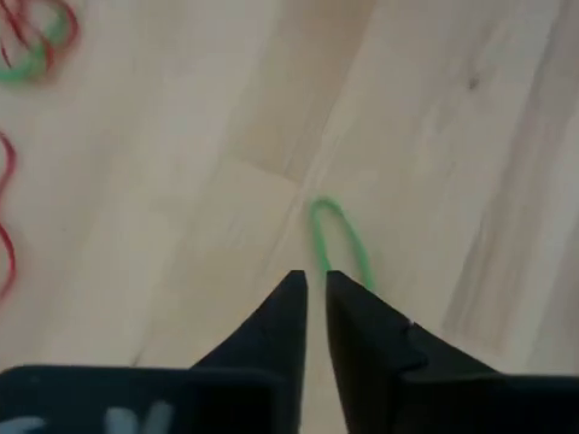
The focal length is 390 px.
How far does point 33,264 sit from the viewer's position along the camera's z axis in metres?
0.191

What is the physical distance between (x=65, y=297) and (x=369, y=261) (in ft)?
0.513

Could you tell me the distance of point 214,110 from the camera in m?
0.205

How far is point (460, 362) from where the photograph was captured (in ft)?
0.200

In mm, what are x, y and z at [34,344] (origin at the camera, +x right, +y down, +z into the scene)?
(-129, 64, 188)

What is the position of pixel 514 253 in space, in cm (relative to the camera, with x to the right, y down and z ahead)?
(11.8, 1.9, 21.0)

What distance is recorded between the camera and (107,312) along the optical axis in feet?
0.630

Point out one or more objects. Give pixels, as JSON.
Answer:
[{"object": "green band", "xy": [338, 241]}]

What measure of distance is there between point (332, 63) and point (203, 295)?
141 mm

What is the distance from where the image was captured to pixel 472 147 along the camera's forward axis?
0.214m

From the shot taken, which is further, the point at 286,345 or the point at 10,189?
the point at 10,189

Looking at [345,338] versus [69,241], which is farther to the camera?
[69,241]

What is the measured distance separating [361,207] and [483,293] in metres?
0.077

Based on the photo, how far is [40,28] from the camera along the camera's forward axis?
0.663 ft

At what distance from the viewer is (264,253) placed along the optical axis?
20.1 centimetres

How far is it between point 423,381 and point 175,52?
0.205m

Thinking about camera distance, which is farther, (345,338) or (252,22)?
(252,22)

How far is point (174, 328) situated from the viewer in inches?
7.63
